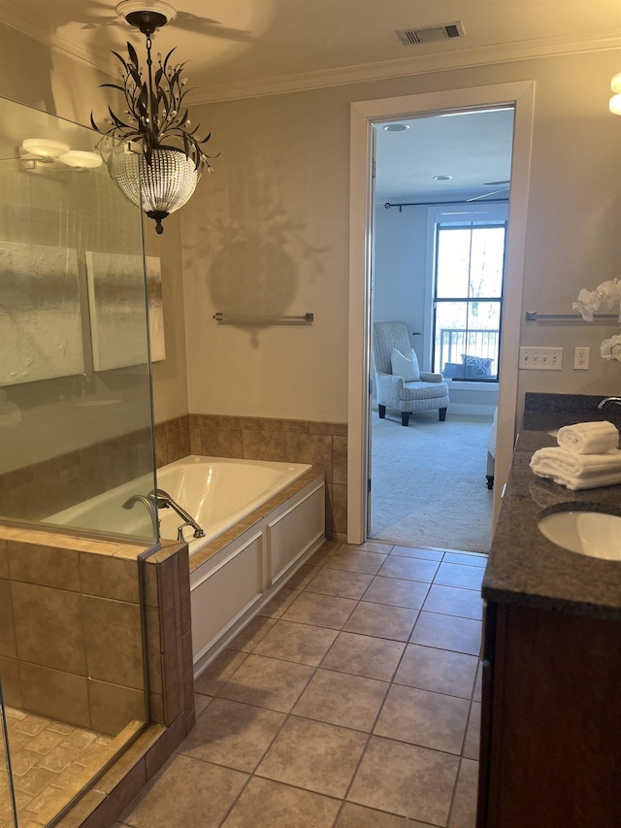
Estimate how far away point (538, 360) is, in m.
3.04
